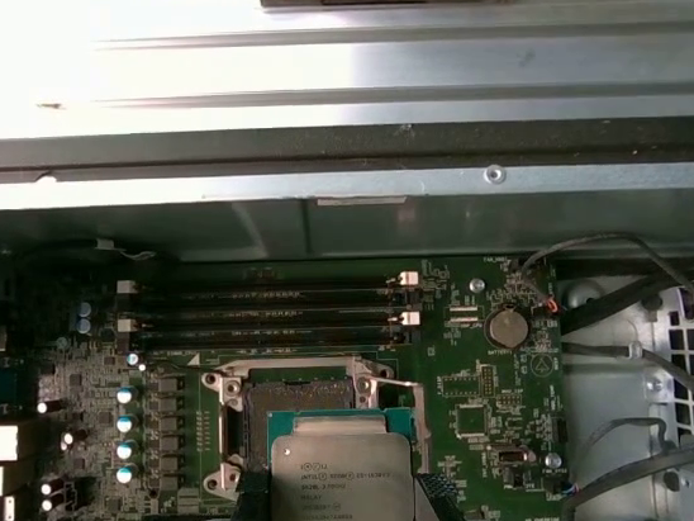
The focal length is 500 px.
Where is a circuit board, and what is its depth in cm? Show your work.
Location: (488, 382)
Edges: (65, 402), (561, 402)
Size in the image = 561 - 65 = 496 px
Actual size: about 27.0 cm
Depth = focal length * actual size / size in the image = 500 * 27.0 / 496 = 27.2 cm
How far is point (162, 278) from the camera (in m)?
0.277
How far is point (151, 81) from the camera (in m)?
0.299
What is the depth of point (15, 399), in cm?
26.8
